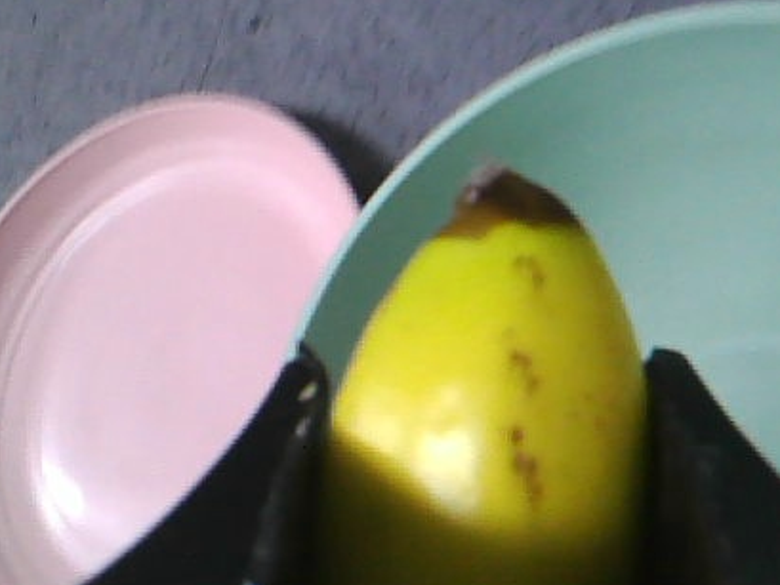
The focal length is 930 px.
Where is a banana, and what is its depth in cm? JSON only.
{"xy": [485, 454], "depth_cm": 8.7}
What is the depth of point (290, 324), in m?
0.327
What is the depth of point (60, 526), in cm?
33.7
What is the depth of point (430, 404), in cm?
8.9
